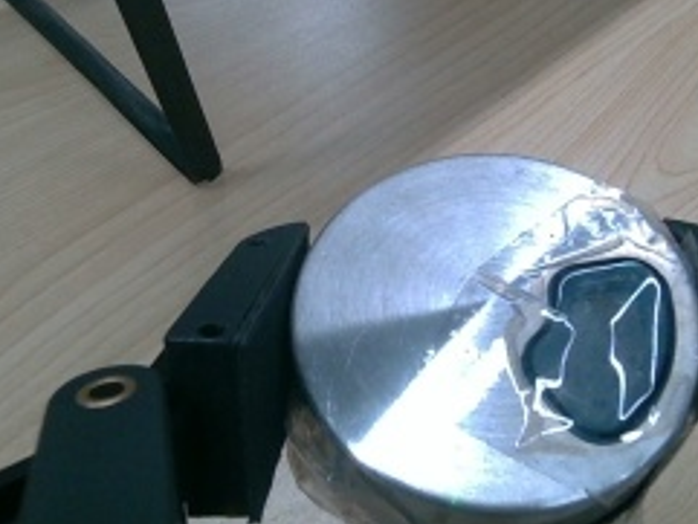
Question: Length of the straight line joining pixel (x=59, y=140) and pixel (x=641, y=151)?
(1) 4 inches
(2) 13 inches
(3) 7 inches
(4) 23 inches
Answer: (2) 13 inches

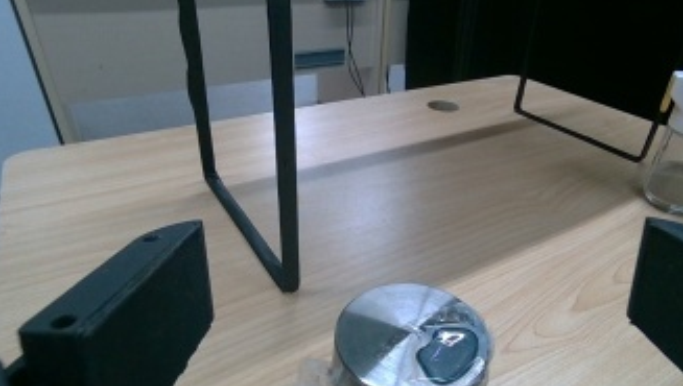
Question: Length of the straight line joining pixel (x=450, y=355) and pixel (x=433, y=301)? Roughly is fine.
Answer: 1 inch

